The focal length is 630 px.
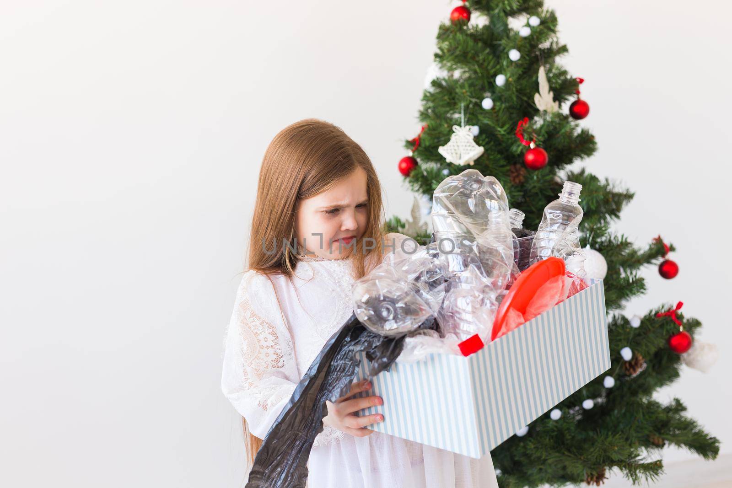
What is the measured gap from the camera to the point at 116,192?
1.92 metres

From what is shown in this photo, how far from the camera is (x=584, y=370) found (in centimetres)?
97

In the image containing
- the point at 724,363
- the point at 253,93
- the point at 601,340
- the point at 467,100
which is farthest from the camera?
the point at 724,363

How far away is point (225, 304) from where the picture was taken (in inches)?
83.0

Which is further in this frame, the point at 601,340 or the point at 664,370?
the point at 664,370

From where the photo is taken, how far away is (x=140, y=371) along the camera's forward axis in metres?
2.01

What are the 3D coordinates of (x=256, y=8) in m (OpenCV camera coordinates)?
(-0.35, -0.76, 2.03)

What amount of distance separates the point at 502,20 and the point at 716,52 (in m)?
1.15

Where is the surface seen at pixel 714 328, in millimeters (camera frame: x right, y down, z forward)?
(1360, 328, 2453)

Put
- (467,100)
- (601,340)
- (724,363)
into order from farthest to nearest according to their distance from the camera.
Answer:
(724,363) > (467,100) > (601,340)

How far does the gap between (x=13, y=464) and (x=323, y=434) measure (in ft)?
4.33

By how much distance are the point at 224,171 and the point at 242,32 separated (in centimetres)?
45

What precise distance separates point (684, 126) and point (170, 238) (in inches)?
74.7

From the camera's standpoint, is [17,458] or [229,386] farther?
[17,458]

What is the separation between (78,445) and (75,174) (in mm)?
843

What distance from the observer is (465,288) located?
891 millimetres

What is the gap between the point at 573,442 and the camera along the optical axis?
1742 mm

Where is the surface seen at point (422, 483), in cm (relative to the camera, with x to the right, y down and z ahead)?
(10, 42, 111)

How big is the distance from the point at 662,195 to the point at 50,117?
2129mm

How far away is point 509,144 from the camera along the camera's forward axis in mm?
1653

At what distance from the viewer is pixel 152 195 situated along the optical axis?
1967 millimetres

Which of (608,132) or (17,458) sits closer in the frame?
(17,458)

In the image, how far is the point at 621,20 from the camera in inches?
90.4
